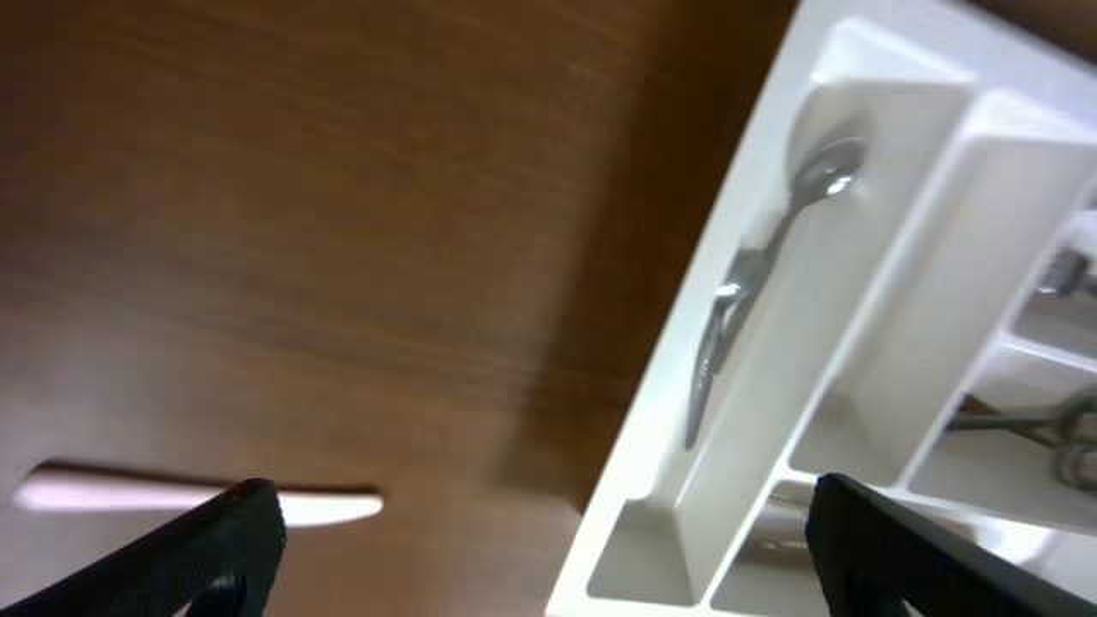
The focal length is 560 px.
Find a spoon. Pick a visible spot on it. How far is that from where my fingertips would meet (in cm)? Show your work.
Where the fingertips would meet: at (544, 506), depth ≈ 9.5 cm
Spoon: at (828, 170), depth ≈ 26.6 cm
Forward = object depth - fingertip depth = 26.6 - 9.5 = 17.1 cm
Right of the fingertips ≈ 13.5 cm
Down from the fingertips ≈ -10.1 cm
Total distance = √(forward² + right² + down²) = √(17.1² + 13.5² + (-10.1)²) = 24.0 cm
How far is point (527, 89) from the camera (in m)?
0.251
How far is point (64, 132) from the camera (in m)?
0.228
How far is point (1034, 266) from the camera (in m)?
0.264
